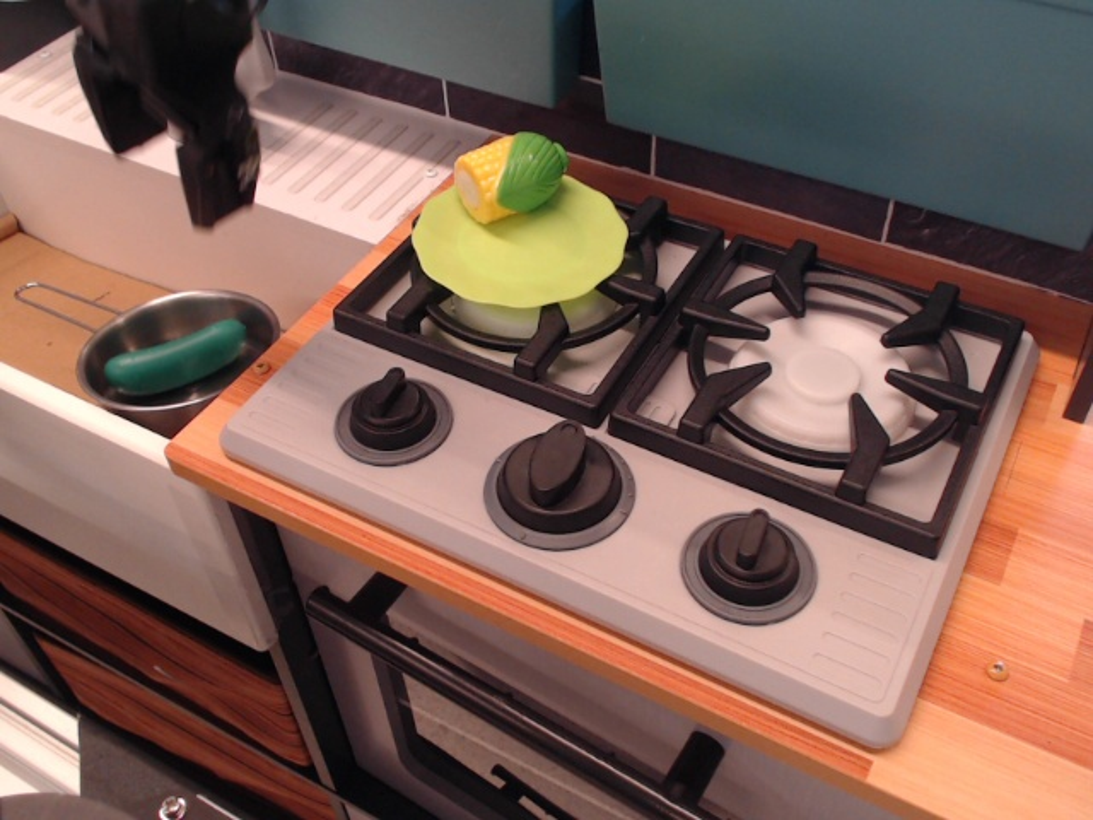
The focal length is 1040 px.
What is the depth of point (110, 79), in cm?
41.1
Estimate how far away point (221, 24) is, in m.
0.38
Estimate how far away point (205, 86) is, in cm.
38.6
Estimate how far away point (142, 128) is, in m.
0.45
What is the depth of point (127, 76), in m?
0.38
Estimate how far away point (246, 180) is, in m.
0.40
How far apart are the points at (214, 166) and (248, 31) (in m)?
0.05
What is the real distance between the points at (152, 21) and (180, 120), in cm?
4.9
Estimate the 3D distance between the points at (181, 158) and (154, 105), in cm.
3.2
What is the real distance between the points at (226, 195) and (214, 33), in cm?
6.8
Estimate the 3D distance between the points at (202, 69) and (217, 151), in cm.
3.1
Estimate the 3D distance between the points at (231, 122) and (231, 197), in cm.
5.5
